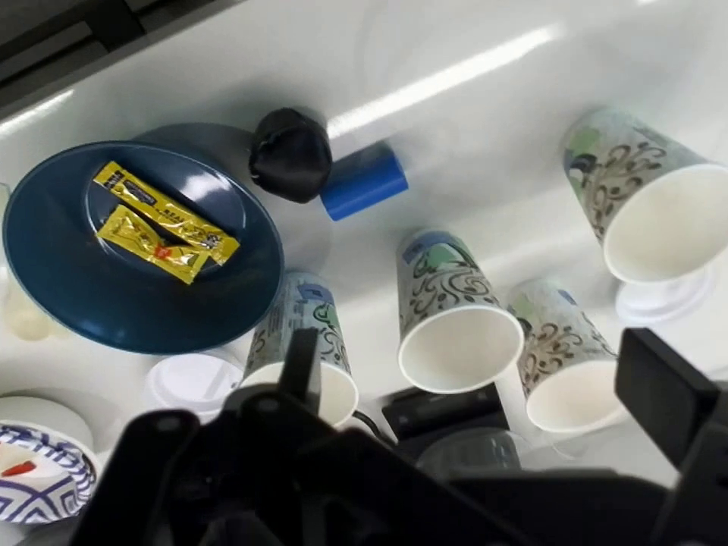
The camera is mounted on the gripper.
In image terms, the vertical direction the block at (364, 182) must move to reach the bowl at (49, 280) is down.
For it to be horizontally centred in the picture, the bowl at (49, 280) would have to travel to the right.
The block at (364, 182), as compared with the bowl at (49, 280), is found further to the right in the image.
